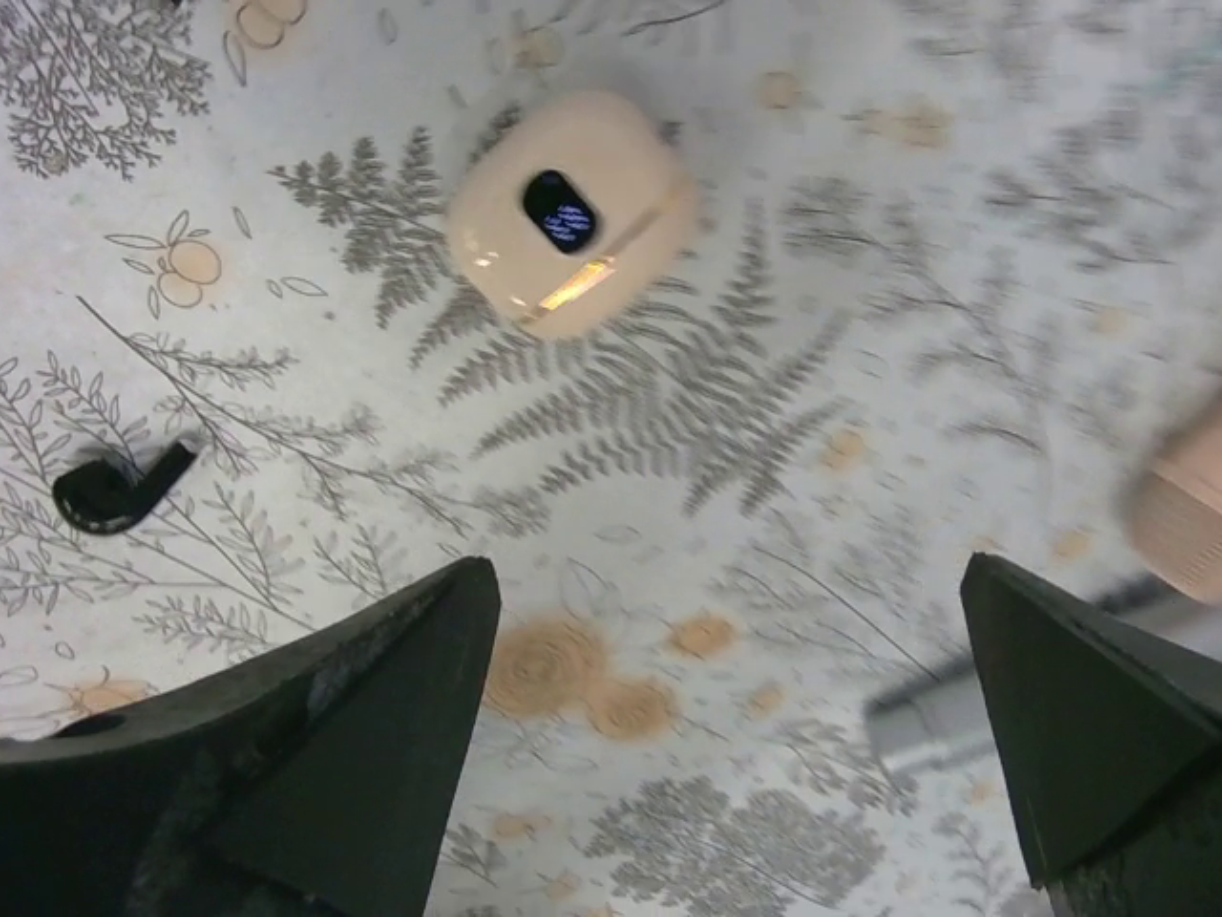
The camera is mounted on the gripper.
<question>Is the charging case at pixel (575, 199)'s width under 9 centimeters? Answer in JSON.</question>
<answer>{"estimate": true}</answer>
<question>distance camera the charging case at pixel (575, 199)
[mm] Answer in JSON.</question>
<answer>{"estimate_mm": 177}</answer>
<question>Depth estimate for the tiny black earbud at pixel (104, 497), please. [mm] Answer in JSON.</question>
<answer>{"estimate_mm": 193}</answer>
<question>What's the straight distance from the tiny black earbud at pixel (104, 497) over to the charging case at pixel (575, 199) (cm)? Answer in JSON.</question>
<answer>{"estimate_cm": 13.3}</answer>
